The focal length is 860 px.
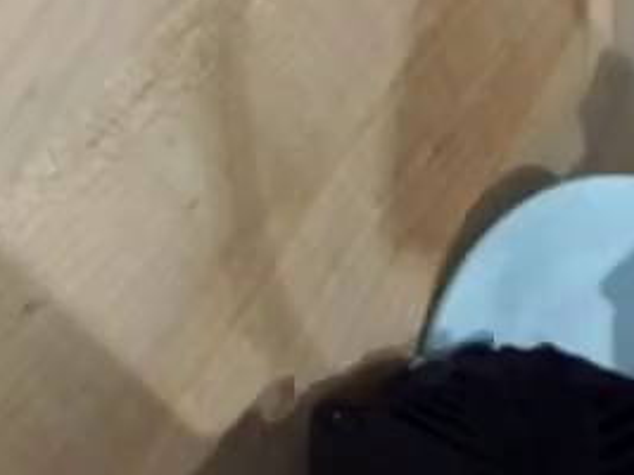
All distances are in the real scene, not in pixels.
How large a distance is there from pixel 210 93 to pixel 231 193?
1.7cm

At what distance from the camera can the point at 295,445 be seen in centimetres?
16.6

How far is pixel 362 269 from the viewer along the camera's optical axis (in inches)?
7.11

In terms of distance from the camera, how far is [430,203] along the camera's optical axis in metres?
0.200

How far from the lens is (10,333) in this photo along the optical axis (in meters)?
0.117

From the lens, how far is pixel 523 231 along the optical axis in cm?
20.7

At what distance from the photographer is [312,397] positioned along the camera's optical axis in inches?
6.67

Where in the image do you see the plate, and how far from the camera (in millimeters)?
(604, 281), 215 millimeters

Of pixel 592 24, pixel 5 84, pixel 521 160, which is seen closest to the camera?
pixel 5 84

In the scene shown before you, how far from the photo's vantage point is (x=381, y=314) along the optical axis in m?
0.189

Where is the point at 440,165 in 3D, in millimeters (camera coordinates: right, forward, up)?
(28, 202, 16)

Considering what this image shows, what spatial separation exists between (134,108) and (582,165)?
0.560ft

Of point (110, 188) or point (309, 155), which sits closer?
point (110, 188)

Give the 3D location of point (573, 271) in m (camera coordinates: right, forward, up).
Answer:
(0.062, 0.212, -0.009)

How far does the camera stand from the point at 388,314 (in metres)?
0.193

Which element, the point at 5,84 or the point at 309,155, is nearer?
the point at 5,84

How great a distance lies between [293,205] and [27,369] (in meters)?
0.061
